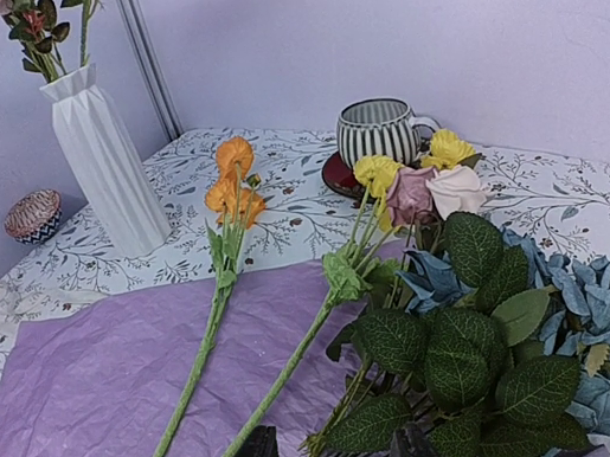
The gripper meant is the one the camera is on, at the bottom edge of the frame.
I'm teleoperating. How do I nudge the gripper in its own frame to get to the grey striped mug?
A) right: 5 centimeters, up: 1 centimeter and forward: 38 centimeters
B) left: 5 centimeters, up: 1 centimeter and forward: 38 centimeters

A

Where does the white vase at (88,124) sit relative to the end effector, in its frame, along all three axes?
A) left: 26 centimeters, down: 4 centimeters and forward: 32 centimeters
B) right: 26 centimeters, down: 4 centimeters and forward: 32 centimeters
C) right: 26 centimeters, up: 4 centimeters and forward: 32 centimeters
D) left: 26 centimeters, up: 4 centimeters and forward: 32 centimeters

D

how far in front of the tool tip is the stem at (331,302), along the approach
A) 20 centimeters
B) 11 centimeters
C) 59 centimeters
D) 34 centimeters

A

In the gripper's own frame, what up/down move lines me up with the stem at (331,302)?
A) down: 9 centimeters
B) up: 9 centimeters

A

